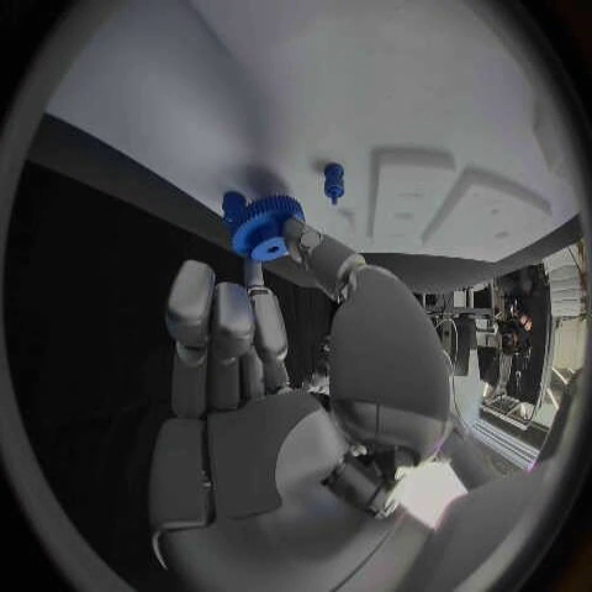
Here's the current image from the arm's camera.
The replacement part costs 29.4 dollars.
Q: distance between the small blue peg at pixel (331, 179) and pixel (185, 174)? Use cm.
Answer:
about 11.6 centimetres
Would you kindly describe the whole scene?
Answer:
A grey robotic hand is holding a blue toothed wheel between its thumb and a finger, beside a pale surface. Small blue parts and some flat white shapes are on the surface. A dark backdrop fills the left side, and a cluttered room is visible at the right.
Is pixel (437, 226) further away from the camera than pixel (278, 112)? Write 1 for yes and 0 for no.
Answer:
1
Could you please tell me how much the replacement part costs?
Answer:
It costs 29.4 dollars.
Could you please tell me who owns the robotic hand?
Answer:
Sorry, I can't tell from the photo.
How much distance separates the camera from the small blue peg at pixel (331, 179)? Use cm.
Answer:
about 9.7 centimetres
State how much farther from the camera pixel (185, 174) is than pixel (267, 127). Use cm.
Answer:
about 3.3 centimetres
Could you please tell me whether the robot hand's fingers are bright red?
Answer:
No, they are grey.
